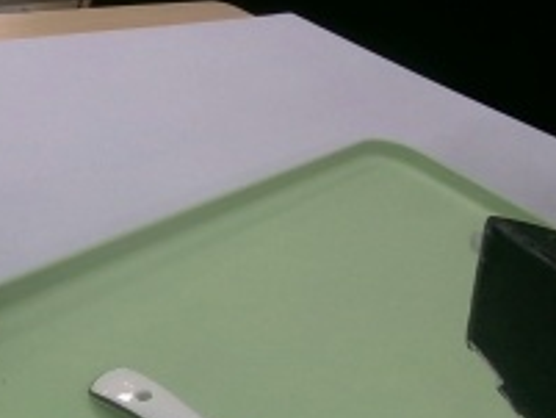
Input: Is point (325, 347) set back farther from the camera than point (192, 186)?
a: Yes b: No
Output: b
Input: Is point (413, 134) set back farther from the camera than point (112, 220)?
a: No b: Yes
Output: b
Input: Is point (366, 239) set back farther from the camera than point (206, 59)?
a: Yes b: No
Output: b
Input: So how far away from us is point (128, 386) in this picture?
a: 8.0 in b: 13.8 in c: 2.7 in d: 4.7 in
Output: a
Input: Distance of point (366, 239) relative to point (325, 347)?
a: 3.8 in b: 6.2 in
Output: a
